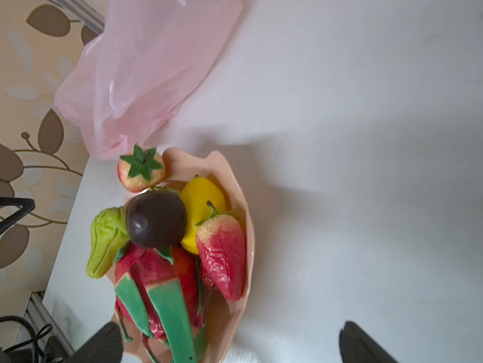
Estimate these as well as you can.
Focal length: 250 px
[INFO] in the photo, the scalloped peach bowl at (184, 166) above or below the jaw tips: above
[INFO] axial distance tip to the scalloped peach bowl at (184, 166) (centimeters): 24.6
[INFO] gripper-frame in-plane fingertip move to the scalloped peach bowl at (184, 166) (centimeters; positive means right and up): [-5.6, -2.8]
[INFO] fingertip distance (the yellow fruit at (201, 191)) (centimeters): 18.7
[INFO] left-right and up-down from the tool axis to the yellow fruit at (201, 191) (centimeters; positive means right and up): [-2.8, -3.0]
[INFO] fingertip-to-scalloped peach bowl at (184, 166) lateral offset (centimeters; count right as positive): -5.6
